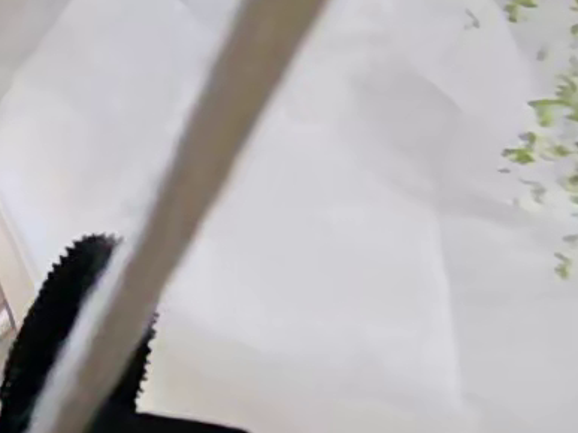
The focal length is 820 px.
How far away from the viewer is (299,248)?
53.7 cm

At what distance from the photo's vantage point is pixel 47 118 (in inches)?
27.87

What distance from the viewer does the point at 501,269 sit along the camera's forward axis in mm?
468

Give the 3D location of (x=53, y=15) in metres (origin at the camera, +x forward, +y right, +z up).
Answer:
(0.757, -0.221, 0.187)

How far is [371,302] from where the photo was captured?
1.635 ft

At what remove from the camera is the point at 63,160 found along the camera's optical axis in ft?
2.227

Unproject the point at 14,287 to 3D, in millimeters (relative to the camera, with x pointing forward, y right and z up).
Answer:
(656, -230, -58)

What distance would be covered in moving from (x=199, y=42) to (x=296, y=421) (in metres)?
0.309

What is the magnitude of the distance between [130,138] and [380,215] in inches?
9.08

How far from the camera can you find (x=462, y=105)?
0.518 m

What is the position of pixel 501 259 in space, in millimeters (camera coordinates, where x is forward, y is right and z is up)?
(470, 109, -25)

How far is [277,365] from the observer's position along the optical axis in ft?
1.679

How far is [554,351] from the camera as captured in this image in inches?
17.23

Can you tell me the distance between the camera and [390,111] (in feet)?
1.775
